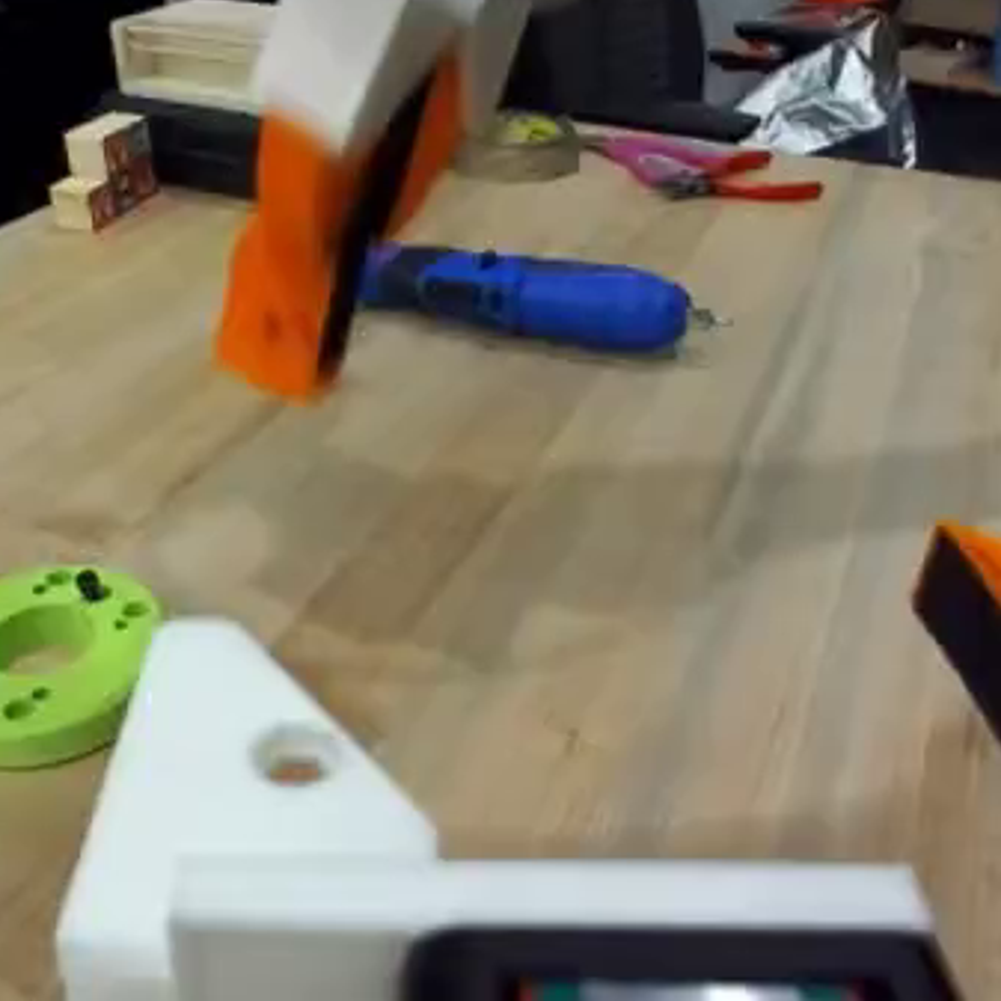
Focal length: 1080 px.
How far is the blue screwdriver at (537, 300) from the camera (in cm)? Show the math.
True size ≈ 4.3 cm
Opposite edges: (534, 336), (542, 259)
Apparent size = sqrt((542 - 534)^2 + (336 - 259)^2) = 77 px
Distance = focal length * true size / apparent size = 1080 * 4.3 / 77 = 60.3 cm
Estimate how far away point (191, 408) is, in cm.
56.1
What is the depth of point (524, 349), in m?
0.617
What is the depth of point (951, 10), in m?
1.852
